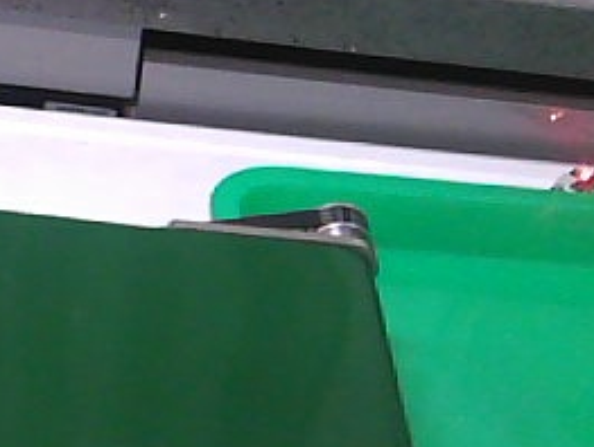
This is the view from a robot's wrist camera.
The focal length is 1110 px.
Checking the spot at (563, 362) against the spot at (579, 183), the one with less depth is the spot at (563, 362).
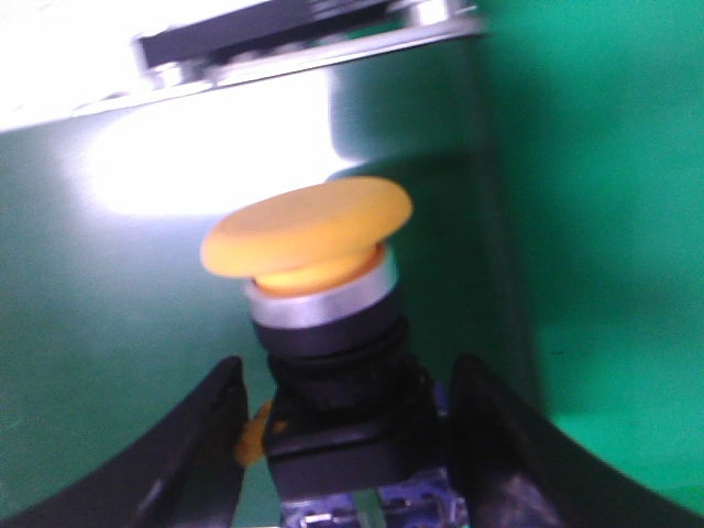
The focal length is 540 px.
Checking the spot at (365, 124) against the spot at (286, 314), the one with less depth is the spot at (286, 314).
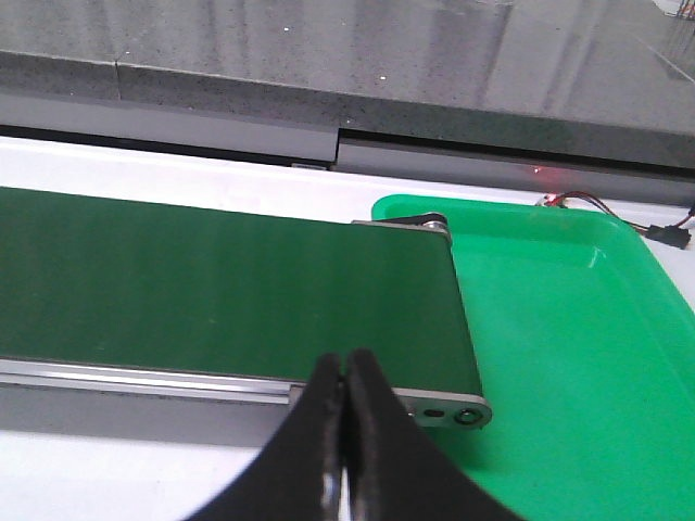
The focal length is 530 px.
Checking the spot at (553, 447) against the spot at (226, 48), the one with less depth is the spot at (553, 447).
